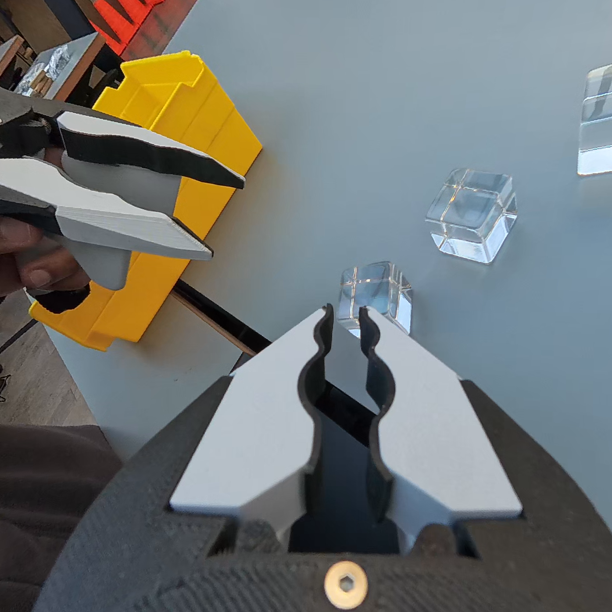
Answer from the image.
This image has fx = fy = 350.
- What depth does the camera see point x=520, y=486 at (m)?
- around 0.06 meters
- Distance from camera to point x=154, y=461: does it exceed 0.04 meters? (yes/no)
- yes
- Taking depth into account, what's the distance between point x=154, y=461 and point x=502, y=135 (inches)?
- around 11 inches
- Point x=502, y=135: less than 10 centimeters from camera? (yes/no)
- no
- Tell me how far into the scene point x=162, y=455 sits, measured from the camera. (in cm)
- around 7 centimeters
